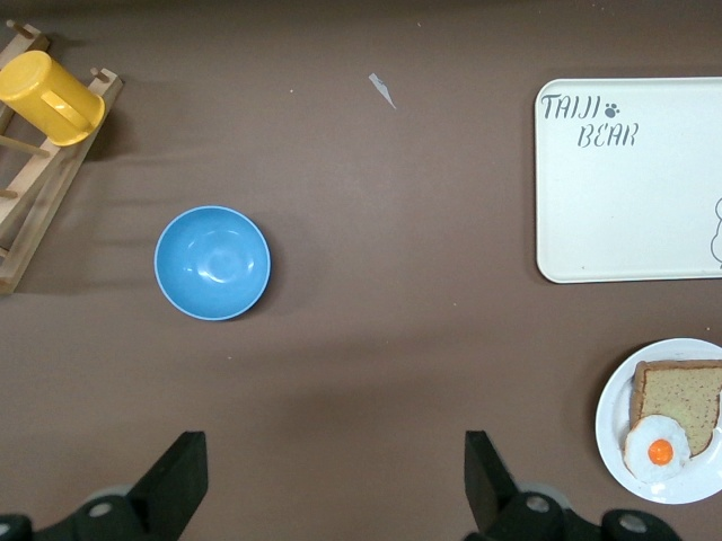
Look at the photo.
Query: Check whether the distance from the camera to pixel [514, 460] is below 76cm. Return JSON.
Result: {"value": true}
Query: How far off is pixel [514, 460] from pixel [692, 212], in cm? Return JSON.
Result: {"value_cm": 40.8}
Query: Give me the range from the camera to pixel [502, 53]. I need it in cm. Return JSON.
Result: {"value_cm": 56.0}
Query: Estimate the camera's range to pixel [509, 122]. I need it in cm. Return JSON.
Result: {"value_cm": 56.5}
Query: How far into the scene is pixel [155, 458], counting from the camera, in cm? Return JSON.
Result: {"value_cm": 56.7}
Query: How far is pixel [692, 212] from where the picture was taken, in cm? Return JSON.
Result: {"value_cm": 57.8}
